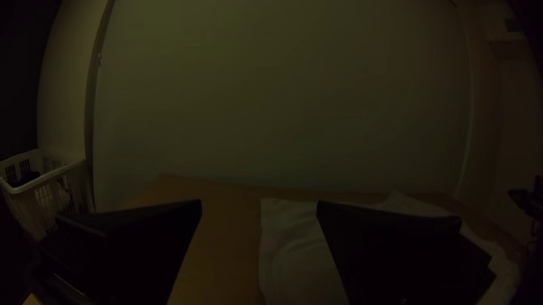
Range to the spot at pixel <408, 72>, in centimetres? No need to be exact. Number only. 54
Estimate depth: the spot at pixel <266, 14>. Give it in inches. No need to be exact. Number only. 19
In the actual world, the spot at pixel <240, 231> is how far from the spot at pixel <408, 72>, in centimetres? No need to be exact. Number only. 79
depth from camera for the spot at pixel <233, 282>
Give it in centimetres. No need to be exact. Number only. 22
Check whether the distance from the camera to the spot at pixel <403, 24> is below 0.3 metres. no
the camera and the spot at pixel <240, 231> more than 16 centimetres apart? yes
